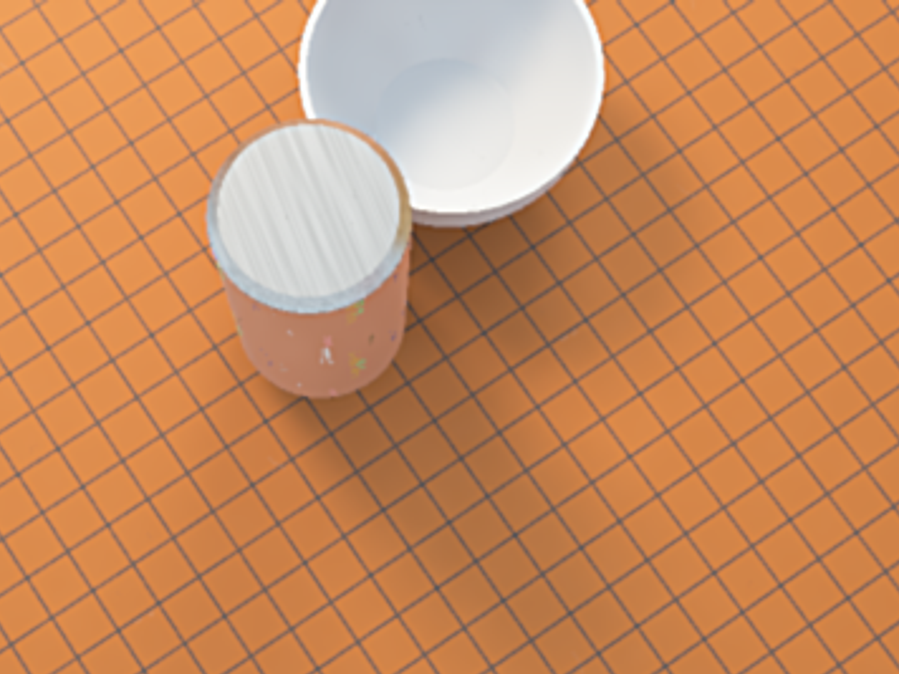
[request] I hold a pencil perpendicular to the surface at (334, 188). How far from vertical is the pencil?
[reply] 0°
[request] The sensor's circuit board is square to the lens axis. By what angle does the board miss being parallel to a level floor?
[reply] 16°
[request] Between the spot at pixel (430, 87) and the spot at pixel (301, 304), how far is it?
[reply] 178 millimeters
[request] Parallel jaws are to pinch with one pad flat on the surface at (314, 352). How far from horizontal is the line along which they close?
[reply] 0°
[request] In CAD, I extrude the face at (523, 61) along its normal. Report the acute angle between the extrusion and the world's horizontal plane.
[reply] 45°
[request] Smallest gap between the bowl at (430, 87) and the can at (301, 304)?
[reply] 5 millimeters
